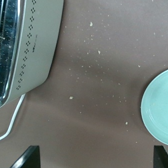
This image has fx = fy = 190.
Robot, is the toaster at (33,40) under 40 cm from your finger tips? Yes or no?
yes
